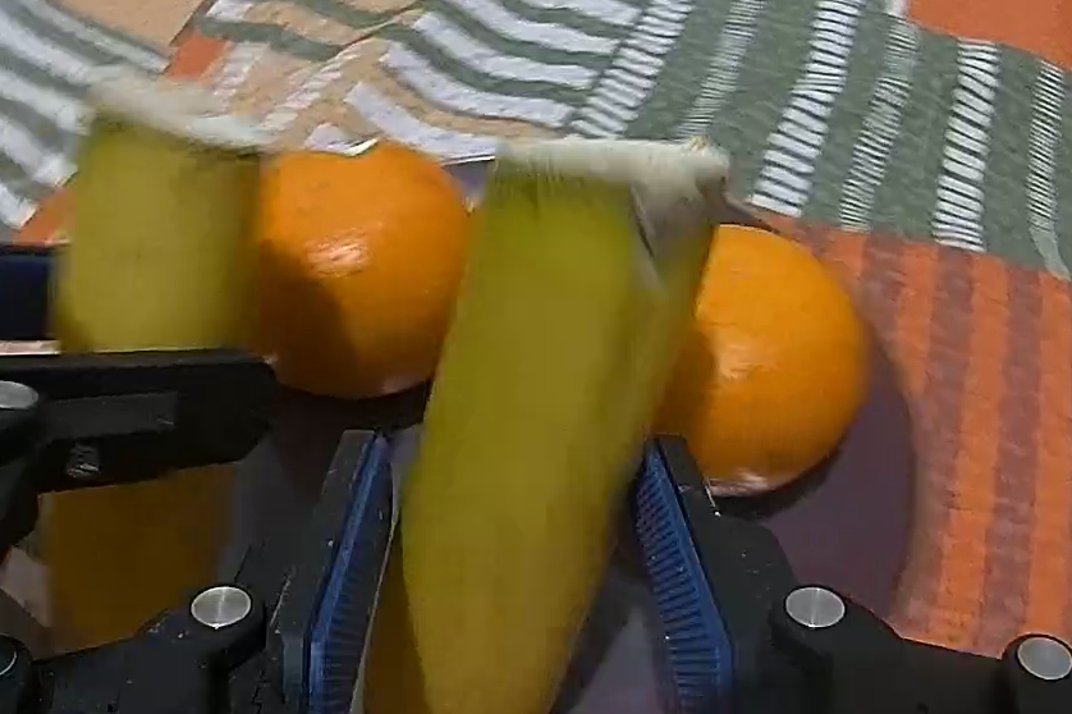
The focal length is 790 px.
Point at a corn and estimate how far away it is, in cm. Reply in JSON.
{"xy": [592, 236], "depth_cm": 9.4}
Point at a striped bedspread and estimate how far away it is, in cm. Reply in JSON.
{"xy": [956, 63], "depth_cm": 27.6}
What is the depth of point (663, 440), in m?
0.111
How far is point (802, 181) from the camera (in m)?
0.260
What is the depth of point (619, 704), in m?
0.138
